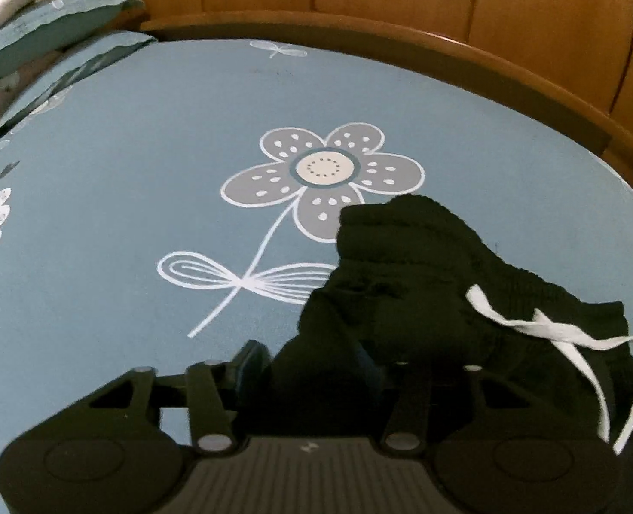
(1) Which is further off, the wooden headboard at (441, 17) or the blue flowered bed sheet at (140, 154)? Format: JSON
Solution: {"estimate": "wooden headboard"}
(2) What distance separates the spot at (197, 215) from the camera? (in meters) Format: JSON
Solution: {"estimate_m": 0.217}
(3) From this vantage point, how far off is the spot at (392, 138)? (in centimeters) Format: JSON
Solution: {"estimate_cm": 29.0}
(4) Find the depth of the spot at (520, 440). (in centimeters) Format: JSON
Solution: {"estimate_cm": 4.9}
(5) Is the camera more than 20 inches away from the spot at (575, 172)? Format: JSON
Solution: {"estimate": false}
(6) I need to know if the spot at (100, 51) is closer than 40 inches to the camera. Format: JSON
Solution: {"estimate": true}
